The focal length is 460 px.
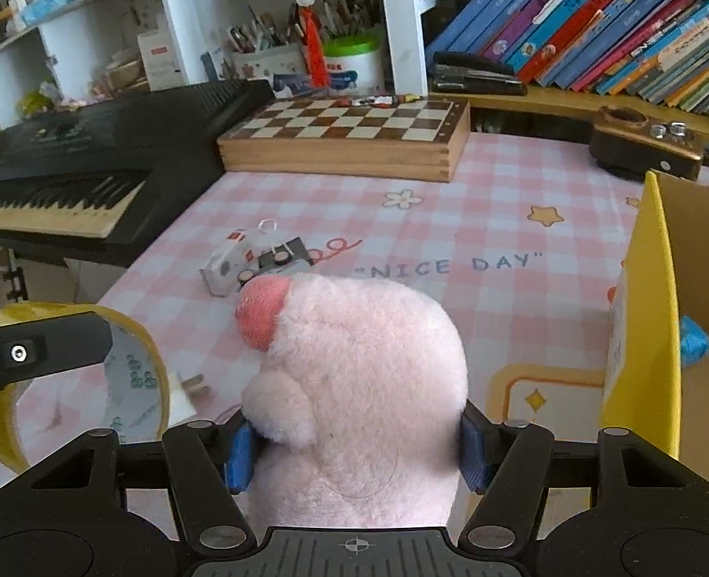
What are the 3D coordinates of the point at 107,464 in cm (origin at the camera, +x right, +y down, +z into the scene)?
(-4.5, 3.2, 7.0)

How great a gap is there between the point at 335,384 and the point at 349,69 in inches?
24.73

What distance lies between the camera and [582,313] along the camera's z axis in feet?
1.021

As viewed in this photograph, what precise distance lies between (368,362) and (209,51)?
84.4 cm

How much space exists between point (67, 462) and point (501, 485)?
0.256ft

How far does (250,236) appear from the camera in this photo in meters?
0.441

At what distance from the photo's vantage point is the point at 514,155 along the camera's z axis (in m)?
0.501

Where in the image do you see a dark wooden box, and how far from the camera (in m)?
(643,149), 0.406 m

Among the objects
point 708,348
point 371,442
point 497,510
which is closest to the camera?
point 497,510

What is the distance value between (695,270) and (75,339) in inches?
13.50

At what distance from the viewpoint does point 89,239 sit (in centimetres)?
49.4

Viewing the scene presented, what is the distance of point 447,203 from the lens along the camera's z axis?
1.439ft

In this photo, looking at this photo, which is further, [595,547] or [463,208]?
[463,208]

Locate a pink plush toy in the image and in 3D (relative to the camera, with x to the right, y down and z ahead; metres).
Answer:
(363, 391), at (0.002, 0.024, 0.106)

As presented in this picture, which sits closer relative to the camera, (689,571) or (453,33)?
(689,571)

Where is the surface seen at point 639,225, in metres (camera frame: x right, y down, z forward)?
(0.173, -0.039, 0.239)

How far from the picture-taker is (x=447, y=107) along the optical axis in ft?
1.679

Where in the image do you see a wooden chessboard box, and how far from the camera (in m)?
[350,136], 0.479 m

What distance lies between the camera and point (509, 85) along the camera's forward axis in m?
0.548

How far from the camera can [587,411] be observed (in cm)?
25.1

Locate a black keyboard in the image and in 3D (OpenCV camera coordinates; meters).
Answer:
[73,195], at (-0.414, -0.138, 0.577)
